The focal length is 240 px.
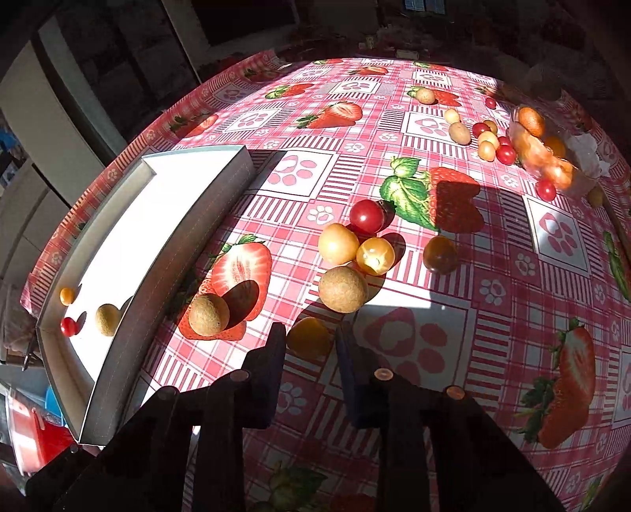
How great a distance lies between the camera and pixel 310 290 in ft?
0.47

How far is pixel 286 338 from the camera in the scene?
0.386ft

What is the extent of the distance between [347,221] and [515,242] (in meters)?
0.13

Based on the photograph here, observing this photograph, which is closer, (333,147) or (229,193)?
(229,193)

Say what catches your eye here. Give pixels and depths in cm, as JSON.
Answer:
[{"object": "tray", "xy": [129, 314], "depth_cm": 12.3}]

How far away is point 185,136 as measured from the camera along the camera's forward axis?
32.6 cm

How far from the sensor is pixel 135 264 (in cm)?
18.9

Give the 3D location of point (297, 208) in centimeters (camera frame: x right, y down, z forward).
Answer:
(-0.9, -4.6, 18.1)

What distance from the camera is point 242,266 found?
164 millimetres

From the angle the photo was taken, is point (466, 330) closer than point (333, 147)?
Yes

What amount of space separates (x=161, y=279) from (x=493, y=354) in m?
0.21

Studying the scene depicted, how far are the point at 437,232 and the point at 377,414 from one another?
0.404 ft

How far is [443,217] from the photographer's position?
15.0 centimetres

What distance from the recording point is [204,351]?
13.6 cm

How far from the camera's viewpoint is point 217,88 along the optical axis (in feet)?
1.19

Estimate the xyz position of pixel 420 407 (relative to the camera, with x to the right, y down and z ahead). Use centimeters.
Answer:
(3.6, 4.5, 6.3)

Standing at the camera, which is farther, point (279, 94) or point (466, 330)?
point (279, 94)

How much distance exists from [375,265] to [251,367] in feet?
0.27
